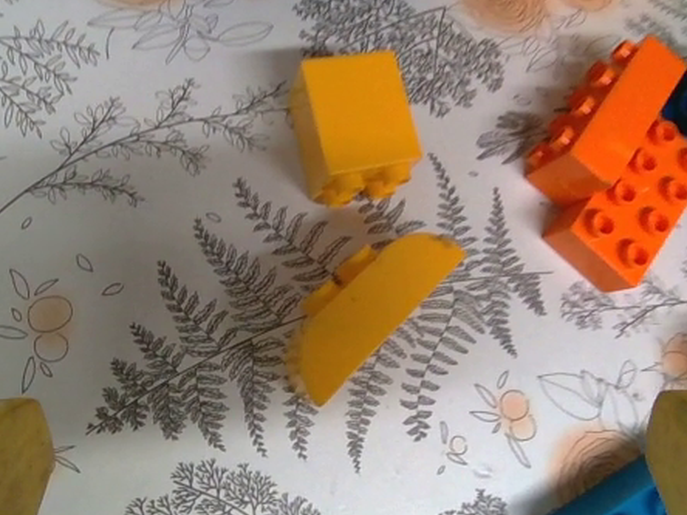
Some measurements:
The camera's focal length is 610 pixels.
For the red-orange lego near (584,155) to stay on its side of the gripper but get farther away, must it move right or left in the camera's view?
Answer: right
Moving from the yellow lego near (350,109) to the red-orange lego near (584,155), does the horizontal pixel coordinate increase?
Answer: yes
